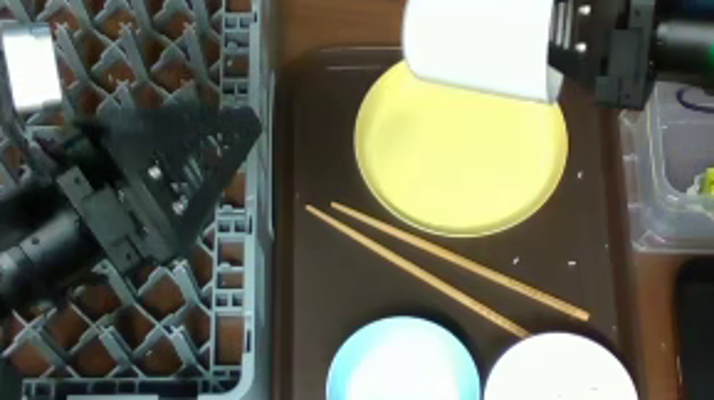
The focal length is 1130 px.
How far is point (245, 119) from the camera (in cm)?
56.0
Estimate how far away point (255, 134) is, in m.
0.564
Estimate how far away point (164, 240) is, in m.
0.540
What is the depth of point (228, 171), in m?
0.559
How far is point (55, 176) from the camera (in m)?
0.536
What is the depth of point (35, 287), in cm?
57.1
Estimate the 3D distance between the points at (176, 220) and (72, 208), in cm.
5.0
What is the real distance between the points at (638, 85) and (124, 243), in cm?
28.3
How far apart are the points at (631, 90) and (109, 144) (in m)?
0.278
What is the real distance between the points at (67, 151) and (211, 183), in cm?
8.4
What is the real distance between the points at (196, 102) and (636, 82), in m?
0.244
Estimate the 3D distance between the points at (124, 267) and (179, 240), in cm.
3.3
